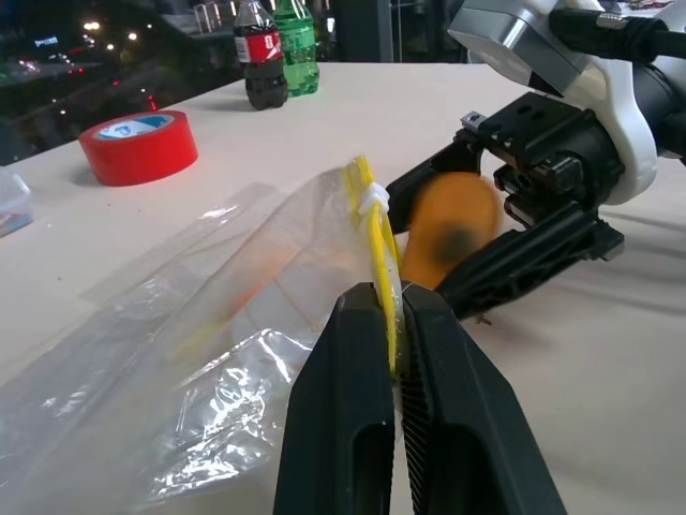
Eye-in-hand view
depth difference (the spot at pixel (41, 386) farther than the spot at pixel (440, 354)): 129 mm.
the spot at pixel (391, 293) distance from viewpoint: 81 mm.
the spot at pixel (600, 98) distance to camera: 152 mm.
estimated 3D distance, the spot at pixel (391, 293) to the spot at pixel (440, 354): 17 mm.
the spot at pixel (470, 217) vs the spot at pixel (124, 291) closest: The spot at pixel (470, 217).
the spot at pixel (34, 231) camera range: 352 mm.
